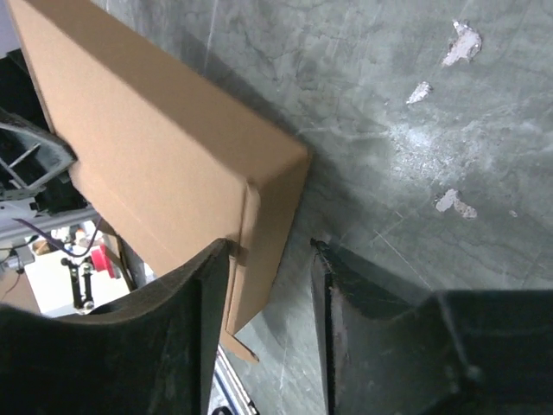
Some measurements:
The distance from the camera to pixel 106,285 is 1408 mm.
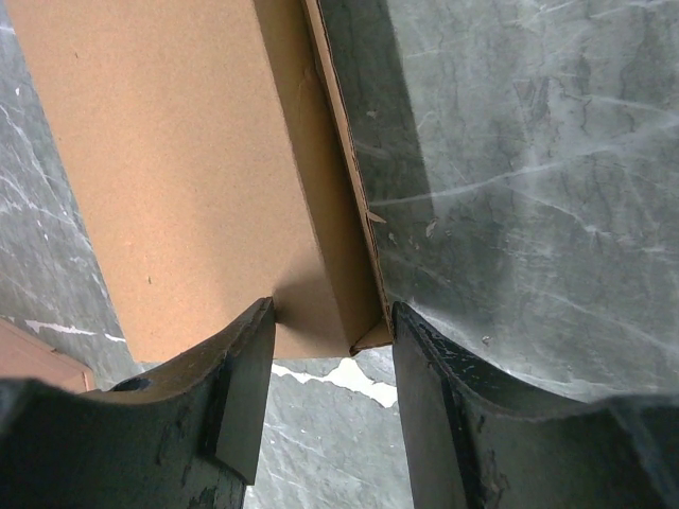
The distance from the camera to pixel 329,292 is 137 mm.
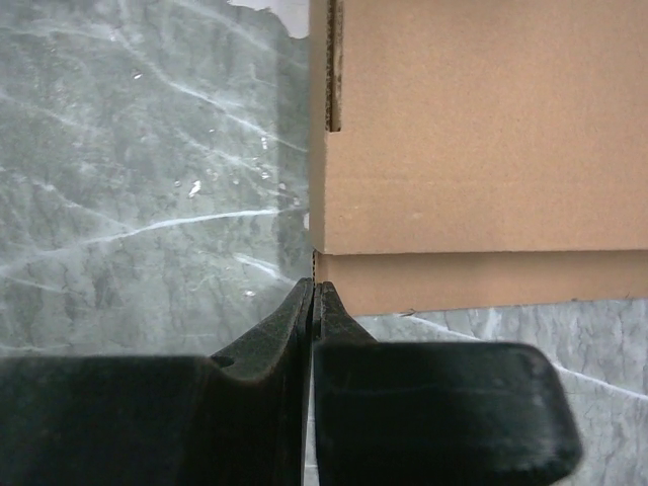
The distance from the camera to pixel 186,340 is 157 mm.
